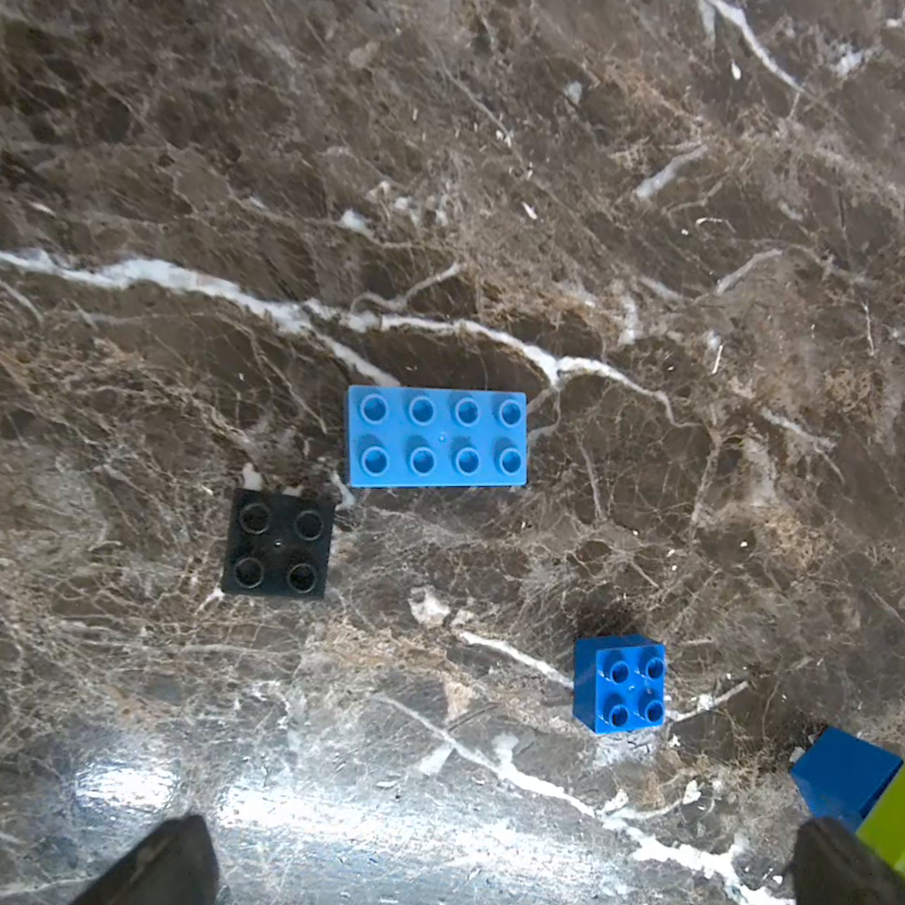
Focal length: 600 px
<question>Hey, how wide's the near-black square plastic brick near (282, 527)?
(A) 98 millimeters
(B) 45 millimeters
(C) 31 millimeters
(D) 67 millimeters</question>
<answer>(C)</answer>
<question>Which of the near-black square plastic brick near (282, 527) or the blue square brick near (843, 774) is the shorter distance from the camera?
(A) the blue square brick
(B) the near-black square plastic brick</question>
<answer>(B)</answer>
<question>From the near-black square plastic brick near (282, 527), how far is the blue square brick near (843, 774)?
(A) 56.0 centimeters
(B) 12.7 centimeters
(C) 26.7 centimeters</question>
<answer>(C)</answer>
